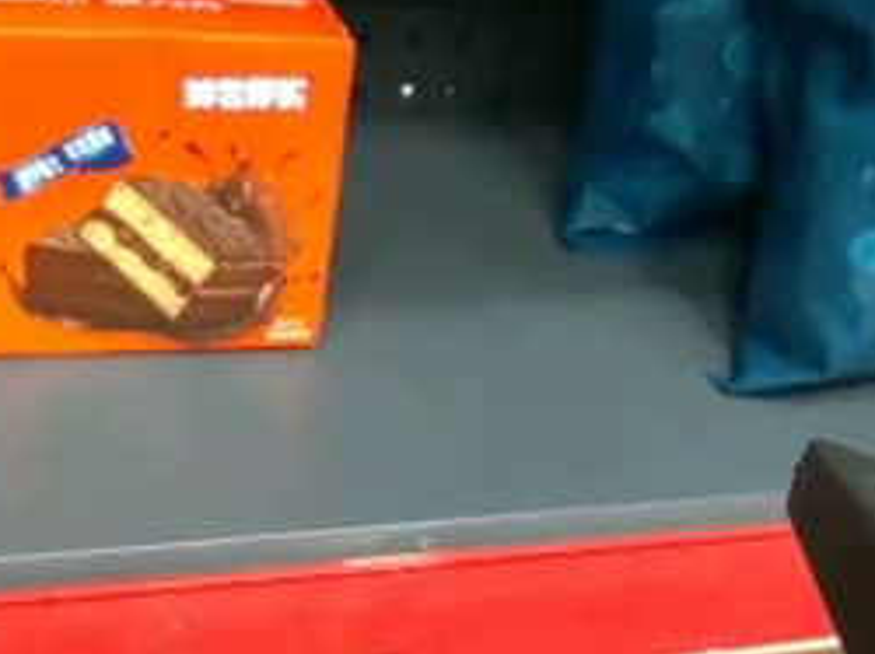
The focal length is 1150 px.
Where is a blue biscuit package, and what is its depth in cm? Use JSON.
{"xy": [663, 152], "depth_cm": 44.7}
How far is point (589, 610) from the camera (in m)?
0.331
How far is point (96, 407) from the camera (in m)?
0.349
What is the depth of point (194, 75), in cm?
32.5
